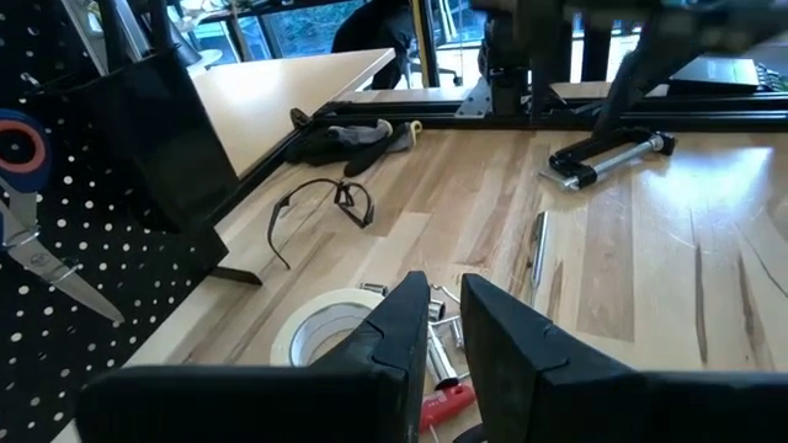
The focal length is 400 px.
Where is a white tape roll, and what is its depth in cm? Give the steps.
Position in the image: (333, 314)
Edge pixels: (306, 304), (331, 336)
Size in pixels = √((331 − 306)² + (336 − 304)²) = 41 px
Actual size ≈ 4.0 cm
Depth = focal length × actual size ÷ size in pixels = 400 × 4.0 ÷ 41 = 39.0 cm
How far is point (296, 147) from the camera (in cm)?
72.2
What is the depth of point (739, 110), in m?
0.545
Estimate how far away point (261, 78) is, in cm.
123.8
